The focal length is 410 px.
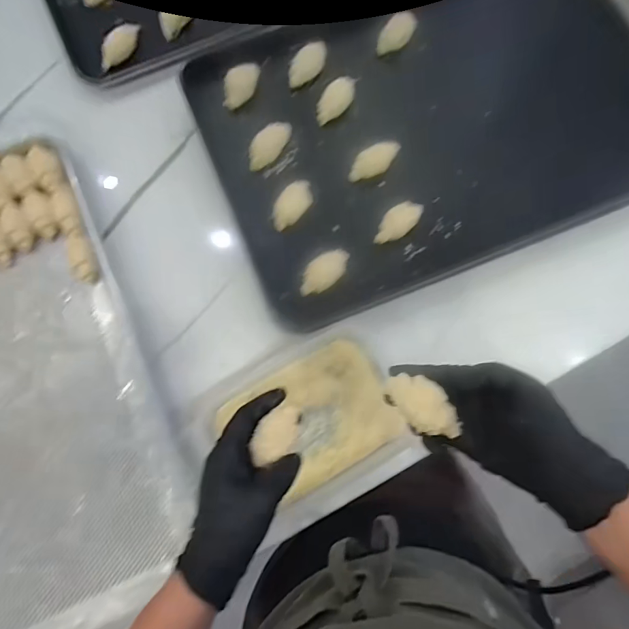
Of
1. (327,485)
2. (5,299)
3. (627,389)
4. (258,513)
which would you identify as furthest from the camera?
(627,389)

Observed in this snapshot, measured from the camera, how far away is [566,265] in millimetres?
549

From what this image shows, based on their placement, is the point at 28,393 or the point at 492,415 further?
the point at 28,393

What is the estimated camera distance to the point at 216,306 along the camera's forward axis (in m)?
0.524

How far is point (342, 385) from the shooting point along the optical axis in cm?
49.9

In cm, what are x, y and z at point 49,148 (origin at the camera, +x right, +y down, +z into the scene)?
(-34.5, -21.6, 53.7)

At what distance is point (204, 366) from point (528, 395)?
13.76 inches

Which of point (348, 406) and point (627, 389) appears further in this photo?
point (627, 389)

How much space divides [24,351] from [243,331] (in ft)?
0.911

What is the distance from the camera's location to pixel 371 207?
534 millimetres

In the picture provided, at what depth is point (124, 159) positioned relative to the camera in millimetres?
575

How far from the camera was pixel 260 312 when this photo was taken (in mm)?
514

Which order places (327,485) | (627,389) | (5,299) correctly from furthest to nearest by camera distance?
(627,389) → (5,299) → (327,485)

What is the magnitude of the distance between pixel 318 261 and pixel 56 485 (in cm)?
39.9

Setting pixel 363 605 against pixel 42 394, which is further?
pixel 42 394

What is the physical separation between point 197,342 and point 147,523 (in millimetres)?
210

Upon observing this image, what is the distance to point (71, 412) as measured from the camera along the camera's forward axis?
0.488 metres

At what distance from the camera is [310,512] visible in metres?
0.464

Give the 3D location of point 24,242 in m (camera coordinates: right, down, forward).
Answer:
(-0.374, -0.094, 0.533)

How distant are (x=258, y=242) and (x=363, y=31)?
35.0 cm

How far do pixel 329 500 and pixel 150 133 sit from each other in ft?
1.854

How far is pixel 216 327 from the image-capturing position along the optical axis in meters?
0.515

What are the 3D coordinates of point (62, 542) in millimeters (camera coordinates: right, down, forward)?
(-284, 257, 465)
